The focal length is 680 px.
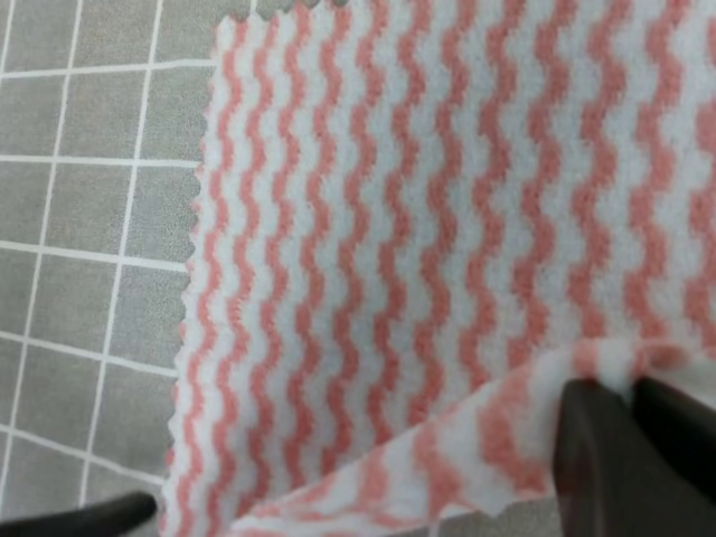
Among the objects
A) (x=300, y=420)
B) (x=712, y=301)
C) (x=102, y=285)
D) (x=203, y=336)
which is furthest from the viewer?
(x=102, y=285)

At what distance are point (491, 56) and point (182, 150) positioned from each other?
121mm

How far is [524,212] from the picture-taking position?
0.193m

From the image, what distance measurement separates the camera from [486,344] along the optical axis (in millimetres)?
195

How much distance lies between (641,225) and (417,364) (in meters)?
0.073

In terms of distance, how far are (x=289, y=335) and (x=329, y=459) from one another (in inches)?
1.67

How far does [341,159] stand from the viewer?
22.3 cm

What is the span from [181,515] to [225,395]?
4.6 centimetres

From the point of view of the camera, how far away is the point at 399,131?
0.214 metres

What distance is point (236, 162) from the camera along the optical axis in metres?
0.245

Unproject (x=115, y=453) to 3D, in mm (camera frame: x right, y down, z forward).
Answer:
(-88, 63, 261)

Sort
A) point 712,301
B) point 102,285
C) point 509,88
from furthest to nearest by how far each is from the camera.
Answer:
point 102,285
point 509,88
point 712,301

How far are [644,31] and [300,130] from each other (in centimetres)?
10.8

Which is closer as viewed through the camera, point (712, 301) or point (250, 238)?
point (712, 301)

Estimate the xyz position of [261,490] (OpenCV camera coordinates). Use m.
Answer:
(-0.028, 0.067, 0.227)

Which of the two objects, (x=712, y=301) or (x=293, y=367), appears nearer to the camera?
(x=712, y=301)

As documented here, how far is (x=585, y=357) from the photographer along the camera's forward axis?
116mm

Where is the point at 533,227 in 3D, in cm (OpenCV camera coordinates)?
(5.3, -1.7, 19.2)

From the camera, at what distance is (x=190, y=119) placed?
0.851ft

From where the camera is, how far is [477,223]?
0.199 metres

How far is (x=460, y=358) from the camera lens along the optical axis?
0.198 metres

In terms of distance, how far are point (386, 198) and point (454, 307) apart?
41mm

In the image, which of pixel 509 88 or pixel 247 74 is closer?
pixel 509 88
